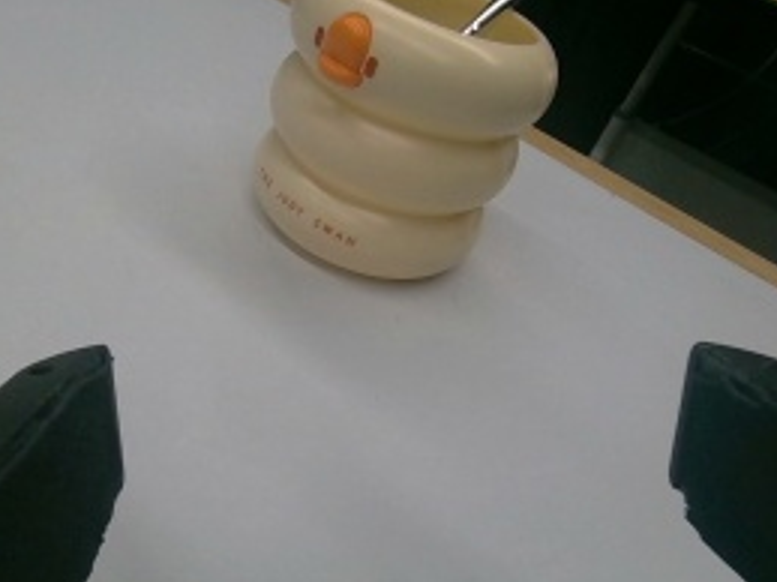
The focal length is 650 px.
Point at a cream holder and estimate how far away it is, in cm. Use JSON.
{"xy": [406, 100], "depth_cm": 21.5}
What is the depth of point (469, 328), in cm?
26.8
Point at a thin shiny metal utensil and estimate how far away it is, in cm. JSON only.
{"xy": [481, 19], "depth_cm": 25.3}
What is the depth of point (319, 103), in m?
0.232
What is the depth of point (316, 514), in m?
0.181
